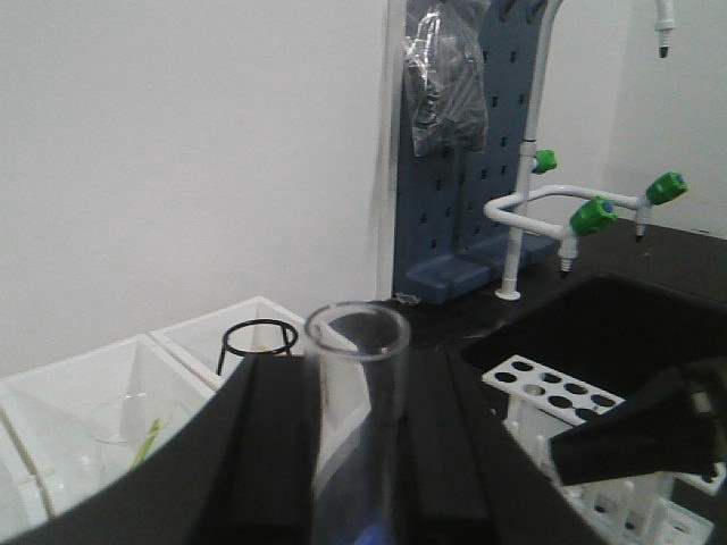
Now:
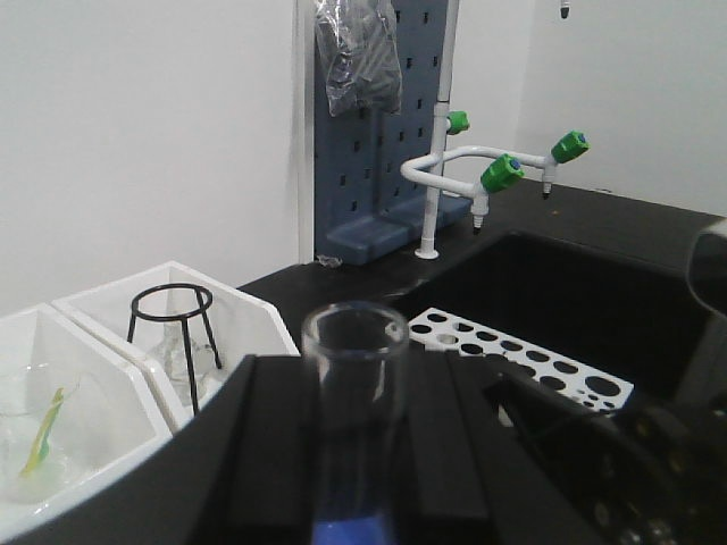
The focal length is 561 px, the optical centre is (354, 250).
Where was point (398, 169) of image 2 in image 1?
[480, 208]
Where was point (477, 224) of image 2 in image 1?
[565, 267]
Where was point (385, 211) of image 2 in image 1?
[465, 249]
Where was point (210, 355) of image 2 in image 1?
hidden
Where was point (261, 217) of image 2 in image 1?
[343, 253]
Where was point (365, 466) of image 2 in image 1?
moved
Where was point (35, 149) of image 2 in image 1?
[142, 189]
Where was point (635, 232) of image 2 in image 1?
out of view
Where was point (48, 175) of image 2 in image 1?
[152, 213]
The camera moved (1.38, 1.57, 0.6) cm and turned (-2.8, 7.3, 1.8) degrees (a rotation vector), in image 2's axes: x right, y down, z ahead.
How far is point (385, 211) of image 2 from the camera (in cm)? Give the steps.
In image 1: (465, 249)
Lens distortion: small
Corrected for the turn = (465, 249) rotated by (2.8, -7.3, -1.8) degrees = (392, 219)
Disparity in y = 219 - 211 = 8 px, too small to triangulate
Estimated depth ~ 110.9 cm
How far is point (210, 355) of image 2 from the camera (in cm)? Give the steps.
In image 1: hidden, so can't triangulate
Estimated depth ~ 65.2 cm
